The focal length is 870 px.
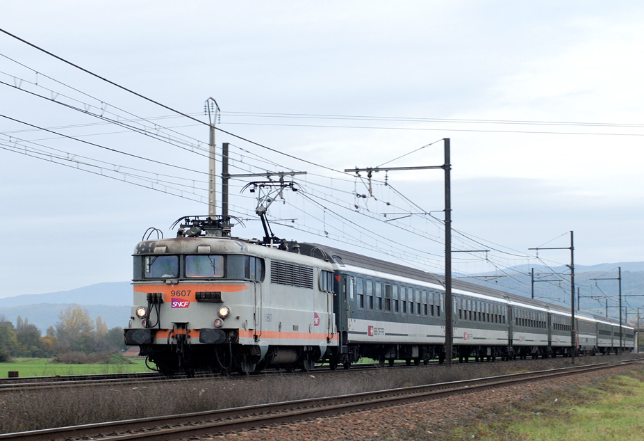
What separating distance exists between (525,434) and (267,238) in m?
12.2

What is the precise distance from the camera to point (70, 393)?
15533 mm

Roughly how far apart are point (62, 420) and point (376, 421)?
532cm

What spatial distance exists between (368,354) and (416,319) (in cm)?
419

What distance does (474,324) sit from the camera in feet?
147

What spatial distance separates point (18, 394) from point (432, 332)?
2549 centimetres

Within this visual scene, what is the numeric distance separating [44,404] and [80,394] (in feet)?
5.03

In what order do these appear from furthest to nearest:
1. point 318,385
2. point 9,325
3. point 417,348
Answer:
1. point 9,325
2. point 417,348
3. point 318,385

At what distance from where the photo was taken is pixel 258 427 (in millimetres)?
13944

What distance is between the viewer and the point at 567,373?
119ft

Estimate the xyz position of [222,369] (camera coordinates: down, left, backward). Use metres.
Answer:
(3.84, 2.56, -22.44)

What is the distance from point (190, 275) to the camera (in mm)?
21996

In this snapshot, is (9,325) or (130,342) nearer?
(130,342)

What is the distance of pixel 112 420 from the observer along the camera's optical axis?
14.6m

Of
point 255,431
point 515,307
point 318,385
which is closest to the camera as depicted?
point 255,431

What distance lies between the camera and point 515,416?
18159 mm

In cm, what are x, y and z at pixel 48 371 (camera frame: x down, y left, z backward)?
(616, 1119, -3568)

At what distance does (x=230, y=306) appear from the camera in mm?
21467

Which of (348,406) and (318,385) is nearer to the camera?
(348,406)

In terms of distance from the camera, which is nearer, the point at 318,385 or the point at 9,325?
the point at 318,385

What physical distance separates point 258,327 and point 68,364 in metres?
30.0

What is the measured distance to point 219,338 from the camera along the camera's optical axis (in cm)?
2101

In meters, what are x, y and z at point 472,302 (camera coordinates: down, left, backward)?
(4.25, -7.78, -44.93)
